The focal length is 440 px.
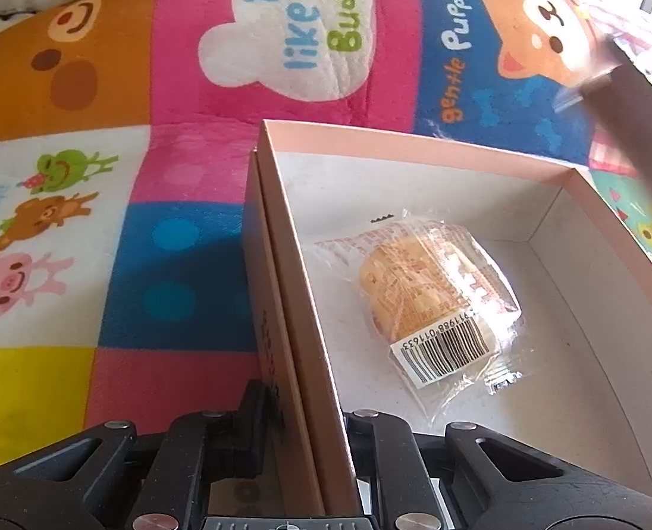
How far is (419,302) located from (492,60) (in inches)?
10.29

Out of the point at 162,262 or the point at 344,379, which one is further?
the point at 162,262

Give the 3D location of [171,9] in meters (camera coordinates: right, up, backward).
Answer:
(-0.106, 0.187, -0.270)

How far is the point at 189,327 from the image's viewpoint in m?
0.180

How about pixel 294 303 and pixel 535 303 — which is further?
pixel 535 303

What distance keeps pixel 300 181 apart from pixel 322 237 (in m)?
0.032

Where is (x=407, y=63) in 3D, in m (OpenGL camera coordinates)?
(0.065, 0.155, -0.315)

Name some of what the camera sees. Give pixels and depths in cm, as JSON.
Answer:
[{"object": "wrapped cake", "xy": [433, 288], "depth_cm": 17.6}]

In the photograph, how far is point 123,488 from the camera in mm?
71

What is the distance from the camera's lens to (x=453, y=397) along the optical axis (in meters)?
0.169

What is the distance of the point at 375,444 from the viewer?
0.086m

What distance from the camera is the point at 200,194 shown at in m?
0.241

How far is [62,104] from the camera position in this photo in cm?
26.3

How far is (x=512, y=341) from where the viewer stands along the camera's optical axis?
21.0cm

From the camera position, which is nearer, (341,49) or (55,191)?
(55,191)

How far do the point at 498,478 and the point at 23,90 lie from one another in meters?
0.351

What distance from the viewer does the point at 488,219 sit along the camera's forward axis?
9.67 inches

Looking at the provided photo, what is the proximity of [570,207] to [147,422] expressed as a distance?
0.248 meters
